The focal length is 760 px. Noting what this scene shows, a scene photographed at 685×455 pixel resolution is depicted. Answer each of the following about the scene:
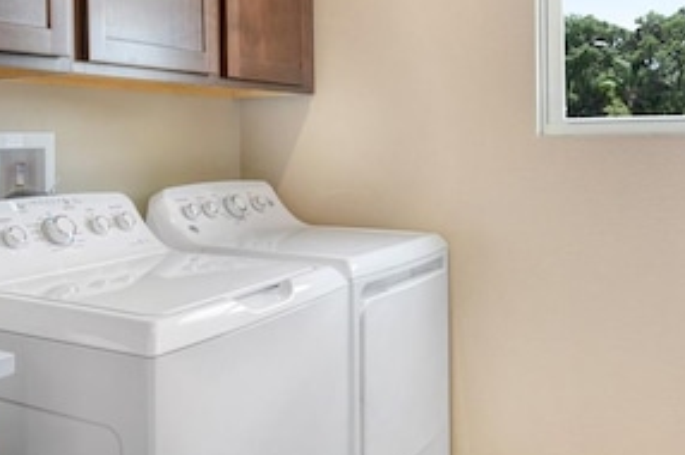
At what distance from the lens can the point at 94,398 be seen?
1.28m

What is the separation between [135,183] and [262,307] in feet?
3.06

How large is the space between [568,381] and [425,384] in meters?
0.42

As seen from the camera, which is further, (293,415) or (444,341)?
(444,341)

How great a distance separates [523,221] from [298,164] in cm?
76

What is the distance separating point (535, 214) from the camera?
2.28 m

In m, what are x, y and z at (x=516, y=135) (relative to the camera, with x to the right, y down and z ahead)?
(0.50, -0.28, 2.27)

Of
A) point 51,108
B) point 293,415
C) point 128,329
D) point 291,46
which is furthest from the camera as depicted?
point 291,46

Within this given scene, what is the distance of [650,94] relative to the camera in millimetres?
2167

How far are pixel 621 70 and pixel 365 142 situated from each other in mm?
786

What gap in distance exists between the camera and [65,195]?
6.04 feet

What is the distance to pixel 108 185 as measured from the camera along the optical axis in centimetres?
214

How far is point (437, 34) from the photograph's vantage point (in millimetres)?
2331

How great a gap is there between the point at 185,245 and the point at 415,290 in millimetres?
637

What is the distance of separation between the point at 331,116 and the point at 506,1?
658 mm

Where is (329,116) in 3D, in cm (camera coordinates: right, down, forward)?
(-5, -37, 251)

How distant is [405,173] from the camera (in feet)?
7.97

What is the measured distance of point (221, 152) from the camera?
261cm

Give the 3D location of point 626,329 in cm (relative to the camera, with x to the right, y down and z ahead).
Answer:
(77, 27, 221)

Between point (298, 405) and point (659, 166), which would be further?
point (659, 166)

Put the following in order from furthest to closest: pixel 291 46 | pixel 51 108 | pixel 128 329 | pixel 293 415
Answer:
pixel 291 46
pixel 51 108
pixel 293 415
pixel 128 329

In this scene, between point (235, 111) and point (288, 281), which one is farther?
point (235, 111)

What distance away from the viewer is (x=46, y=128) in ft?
6.33
